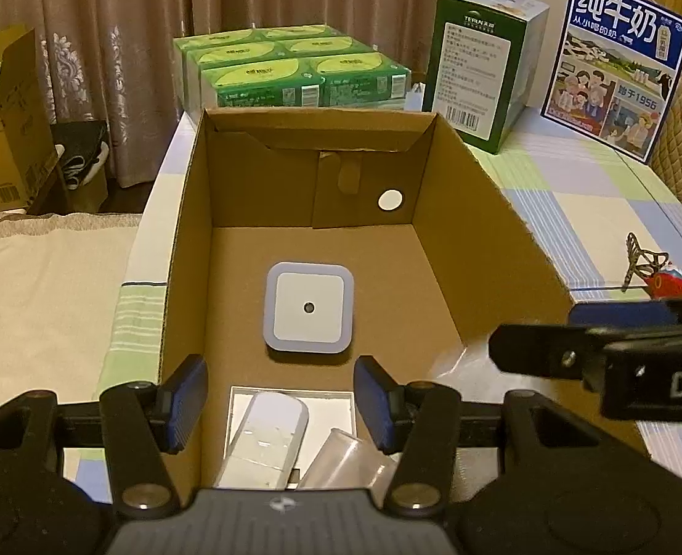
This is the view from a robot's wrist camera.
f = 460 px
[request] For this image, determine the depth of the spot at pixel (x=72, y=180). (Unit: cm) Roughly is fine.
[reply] about 124cm
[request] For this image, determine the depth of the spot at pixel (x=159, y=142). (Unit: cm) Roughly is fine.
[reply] about 159cm
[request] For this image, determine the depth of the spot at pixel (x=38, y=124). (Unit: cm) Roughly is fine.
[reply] about 95cm
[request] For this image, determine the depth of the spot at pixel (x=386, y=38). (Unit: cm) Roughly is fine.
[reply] about 140cm
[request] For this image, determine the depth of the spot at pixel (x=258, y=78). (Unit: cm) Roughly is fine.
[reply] about 49cm
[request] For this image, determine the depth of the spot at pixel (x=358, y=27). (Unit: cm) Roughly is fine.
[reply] about 138cm
